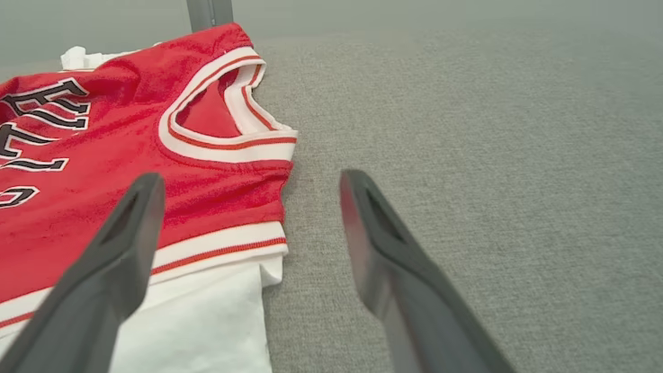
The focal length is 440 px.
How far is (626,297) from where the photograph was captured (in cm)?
23.0

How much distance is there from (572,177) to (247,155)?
187 millimetres

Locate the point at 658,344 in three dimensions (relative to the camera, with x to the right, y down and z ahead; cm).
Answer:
(13.3, 6.5, 21.6)

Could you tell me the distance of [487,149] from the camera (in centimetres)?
30.4

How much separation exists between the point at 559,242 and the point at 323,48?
26.6cm

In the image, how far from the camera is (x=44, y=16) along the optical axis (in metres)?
0.580

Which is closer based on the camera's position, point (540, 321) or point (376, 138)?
point (540, 321)

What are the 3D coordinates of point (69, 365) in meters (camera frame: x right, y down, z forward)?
(-0.037, 0.026, 0.059)

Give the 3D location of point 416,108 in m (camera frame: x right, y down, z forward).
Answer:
(0.059, -0.057, 0.335)

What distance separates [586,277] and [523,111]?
0.463 feet

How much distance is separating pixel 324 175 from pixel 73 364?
0.219 metres

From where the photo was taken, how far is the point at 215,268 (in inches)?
8.29

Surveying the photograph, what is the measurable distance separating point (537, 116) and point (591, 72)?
98 mm

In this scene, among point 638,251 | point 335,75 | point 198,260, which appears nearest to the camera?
point 198,260

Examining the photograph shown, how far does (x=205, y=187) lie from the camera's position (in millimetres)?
243

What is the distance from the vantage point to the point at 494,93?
0.360 m

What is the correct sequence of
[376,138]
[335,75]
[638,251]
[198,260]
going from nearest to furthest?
[198,260]
[638,251]
[376,138]
[335,75]

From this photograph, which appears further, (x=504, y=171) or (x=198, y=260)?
(x=504, y=171)

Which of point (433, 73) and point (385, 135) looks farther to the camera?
point (433, 73)

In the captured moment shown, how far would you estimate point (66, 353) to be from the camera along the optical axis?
0.060 meters

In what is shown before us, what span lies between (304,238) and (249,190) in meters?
0.040

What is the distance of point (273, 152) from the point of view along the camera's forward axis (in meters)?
0.259

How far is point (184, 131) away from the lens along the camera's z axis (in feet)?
0.906
